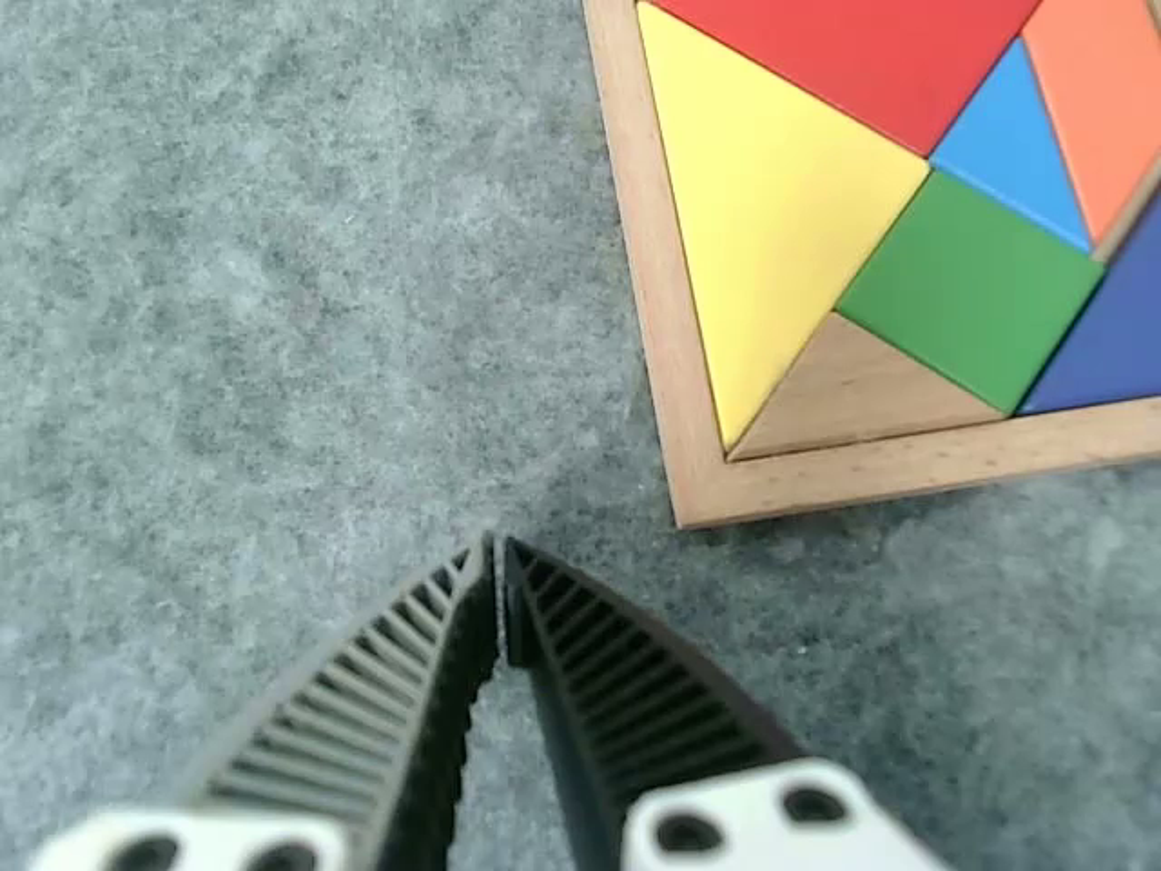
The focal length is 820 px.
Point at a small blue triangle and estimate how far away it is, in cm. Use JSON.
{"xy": [1002, 149], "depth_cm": 15.6}
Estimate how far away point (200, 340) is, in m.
0.166
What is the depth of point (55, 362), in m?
0.167
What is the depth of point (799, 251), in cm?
15.3
